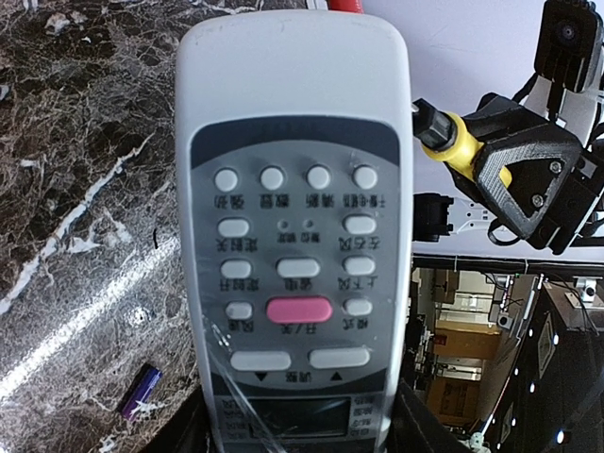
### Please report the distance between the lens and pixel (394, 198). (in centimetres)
Measured from the camera, pixel (394, 198) is 6.8 centimetres away.

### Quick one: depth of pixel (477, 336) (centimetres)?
The estimated depth of pixel (477, 336) from the camera is 497.1 centimetres.

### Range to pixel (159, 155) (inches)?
Pixel (159, 155) is at a depth of 7.9 inches.

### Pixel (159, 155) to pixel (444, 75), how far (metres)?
A straight line from pixel (159, 155) to pixel (444, 75) would be 0.654 metres long.

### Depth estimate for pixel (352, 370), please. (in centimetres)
Looking through the camera, pixel (352, 370) is about 7.4 centimetres away.

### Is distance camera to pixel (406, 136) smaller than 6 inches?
yes

